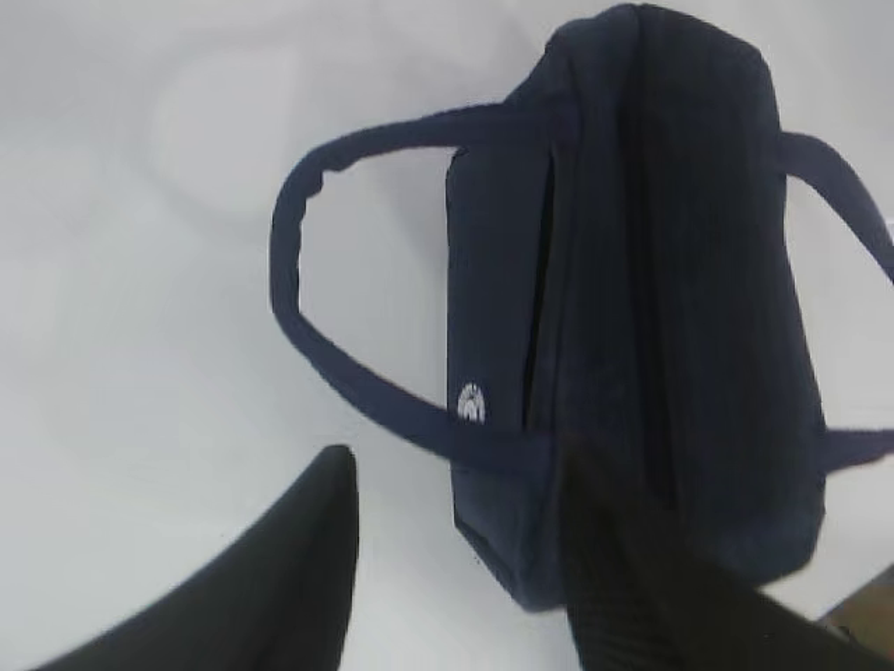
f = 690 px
aligned with the bag @ [625, 315] within 0.9 inches? (Y/N)
N.

Along the gripper's pointing direction, would the bag @ [625, 315] lie beyond a 7 inches advance? (Y/N)
N.

